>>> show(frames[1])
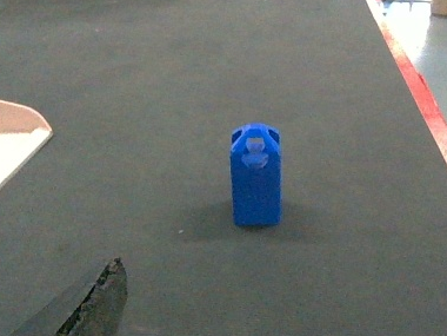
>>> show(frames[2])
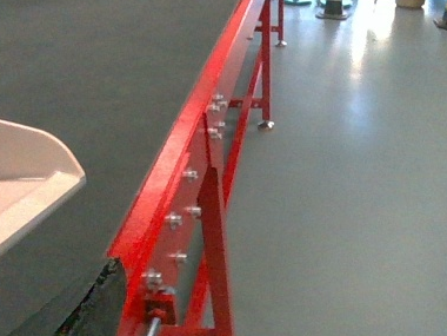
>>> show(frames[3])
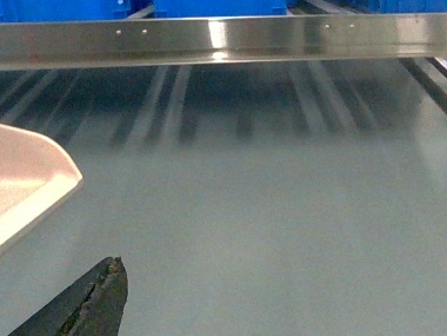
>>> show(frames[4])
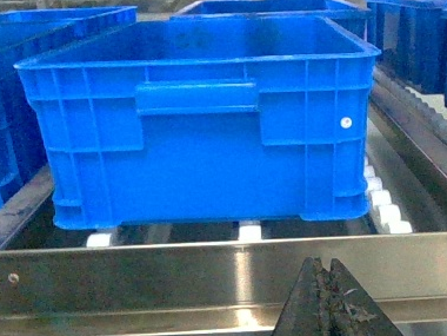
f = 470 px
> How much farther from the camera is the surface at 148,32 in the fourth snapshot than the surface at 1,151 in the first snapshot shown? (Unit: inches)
8.3 inches.
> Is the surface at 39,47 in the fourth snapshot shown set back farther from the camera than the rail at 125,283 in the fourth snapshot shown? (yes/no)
Yes.
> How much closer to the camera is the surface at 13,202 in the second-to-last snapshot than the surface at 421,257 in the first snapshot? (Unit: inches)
4.0 inches.
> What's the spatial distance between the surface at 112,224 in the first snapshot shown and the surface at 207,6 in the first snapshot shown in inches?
About 37.8 inches.
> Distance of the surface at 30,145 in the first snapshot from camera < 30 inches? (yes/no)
Yes.
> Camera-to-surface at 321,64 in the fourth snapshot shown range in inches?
About 15.8 inches.
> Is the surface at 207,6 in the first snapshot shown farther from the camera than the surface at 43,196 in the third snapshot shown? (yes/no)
Yes.
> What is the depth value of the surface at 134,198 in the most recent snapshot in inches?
About 18.6 inches.
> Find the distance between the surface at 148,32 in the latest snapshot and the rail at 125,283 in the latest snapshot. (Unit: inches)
About 19.6 inches.
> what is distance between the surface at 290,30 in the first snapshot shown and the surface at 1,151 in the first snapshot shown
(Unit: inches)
About 27.3 inches.
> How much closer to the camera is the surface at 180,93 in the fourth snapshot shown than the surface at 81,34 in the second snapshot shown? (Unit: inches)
25.8 inches.
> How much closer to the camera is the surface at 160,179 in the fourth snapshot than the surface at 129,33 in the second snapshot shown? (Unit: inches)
23.6 inches.
